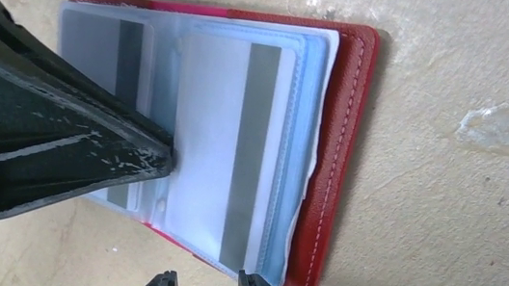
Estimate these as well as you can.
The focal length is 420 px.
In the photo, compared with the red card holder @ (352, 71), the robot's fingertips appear lower.
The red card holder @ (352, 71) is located 7.9 cm from the end effector's fingertips.
